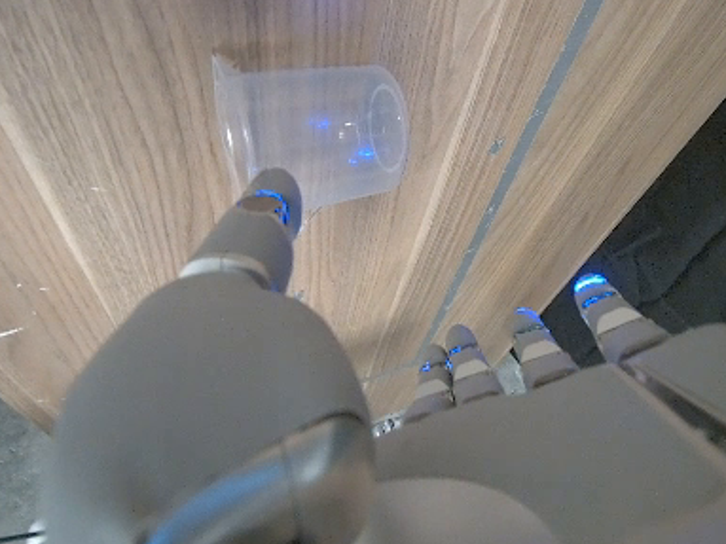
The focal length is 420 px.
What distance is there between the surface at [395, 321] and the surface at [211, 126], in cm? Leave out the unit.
35.0
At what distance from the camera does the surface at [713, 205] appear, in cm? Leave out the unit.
55.0
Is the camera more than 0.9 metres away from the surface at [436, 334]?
no
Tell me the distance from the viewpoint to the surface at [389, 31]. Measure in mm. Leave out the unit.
255
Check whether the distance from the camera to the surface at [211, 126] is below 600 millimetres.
yes
